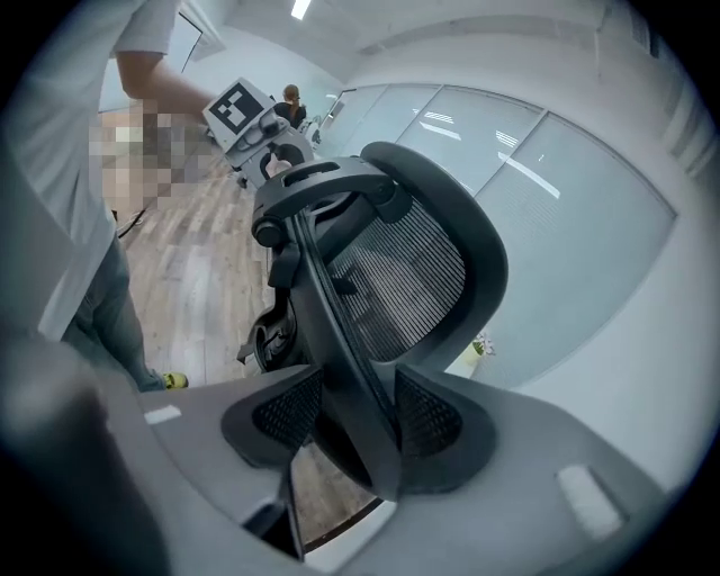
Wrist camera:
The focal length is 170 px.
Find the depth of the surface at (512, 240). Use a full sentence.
In camera coordinates, the surface at (512, 240) has a depth of 29.8 inches.

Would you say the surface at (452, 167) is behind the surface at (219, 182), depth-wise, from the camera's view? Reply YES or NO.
NO

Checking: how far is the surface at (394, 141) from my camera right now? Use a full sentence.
The surface at (394, 141) is at a depth of 56.6 inches.

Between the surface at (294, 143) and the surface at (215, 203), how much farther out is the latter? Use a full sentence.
In this image, the surface at (215, 203) is behind the surface at (294, 143) by roughly 49.8 inches.

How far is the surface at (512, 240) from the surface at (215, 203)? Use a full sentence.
A straight line from the surface at (512, 240) to the surface at (215, 203) would be 105.2 inches long.

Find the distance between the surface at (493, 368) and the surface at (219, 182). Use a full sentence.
In the real scene, the surface at (493, 368) and the surface at (219, 182) are separated by 131.8 inches, point to point.

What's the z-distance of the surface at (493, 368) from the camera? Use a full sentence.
The surface at (493, 368) is at a depth of 30.5 inches.

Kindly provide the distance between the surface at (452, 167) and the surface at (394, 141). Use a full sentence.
Measured in 3D, the distance from the surface at (452, 167) to the surface at (394, 141) is 31.9 inches.

